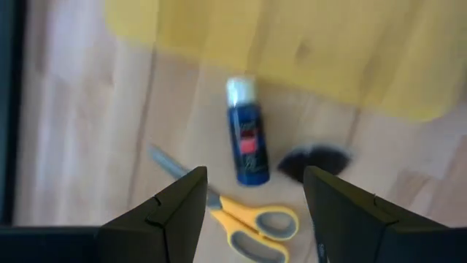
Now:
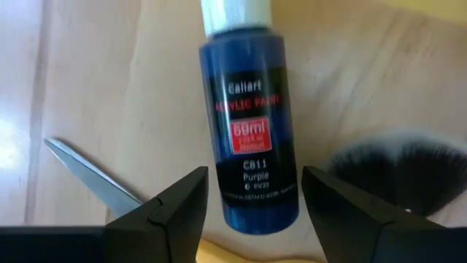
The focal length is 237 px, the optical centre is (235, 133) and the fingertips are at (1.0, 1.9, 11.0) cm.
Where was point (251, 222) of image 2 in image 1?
[249, 180]
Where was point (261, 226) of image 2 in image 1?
[252, 183]
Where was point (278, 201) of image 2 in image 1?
[261, 172]
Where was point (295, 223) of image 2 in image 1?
[269, 183]
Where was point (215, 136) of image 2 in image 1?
[233, 145]
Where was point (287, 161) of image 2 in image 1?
[263, 155]
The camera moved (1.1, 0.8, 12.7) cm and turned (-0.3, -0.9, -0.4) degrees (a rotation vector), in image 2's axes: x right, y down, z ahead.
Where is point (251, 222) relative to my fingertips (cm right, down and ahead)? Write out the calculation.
In image 1: (249, 180)
Lens distortion: small
Corrected for the turn = (249, 180) rotated by (0.3, 0.9, 0.4) degrees = (252, 179)
Shift in y = 179 - 222 = -43 px
Pixels from centre = 179 - 133 = 46 px
Depth = (focal length × move down - pixels from centre × move ahead) / shift = (237 × 0.8 - 46 × 12.7) / (-43) = (189.6 - 584.2) / (-43) = -394.6 / (-43) = 9.2 cm
Right of the camera = (x - centre x) × depth / focal length = (251 - 235) × 9.2 / 237 = 0.6 cm
Down from the camera = (y - centre y) × depth / focal length = (222 - 133) × 9.2 / 237 = 3.5 cm
Offset = (right, down, depth) - fingertips = (0.6, 3.5, 9.2) - (1.0, 1.9, 11.0) = (-0.4, 1.6, -1.8) cm
Would closing now pinch that exact spot? yes
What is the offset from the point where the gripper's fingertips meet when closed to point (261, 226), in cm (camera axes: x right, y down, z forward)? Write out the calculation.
In image 1: (252, 183)
Lens distortion: small
Corrected for the turn = (252, 183) rotated by (0.3, 0.9, 0.4) degrees = (255, 182)
Shift in y = 182 - 226 = -44 px
Pixels from centre = 182 - 133 = 49 px
Depth = (focal length × move down - pixels from centre × move ahead) / shift = (237 × 0.8 - 49 × 12.7) / (-44) = (189.6 - 622.3) / (-44) = -432.7 / (-44) = 9.8 cm
Right of the camera = (x - centre x) × depth / focal length = (261 - 235) × 9.8 / 237 = 1.1 cm
Down from the camera = (y - centre y) × depth / focal length = (226 - 133) × 9.8 / 237 = 3.8 cm
Offset = (right, down, depth) - fingertips = (1.1, 3.8, 9.8) - (1.0, 1.9, 11.0) = (0.1, 1.9, -1.2) cm
Would closing now pinch that exact spot? maybe
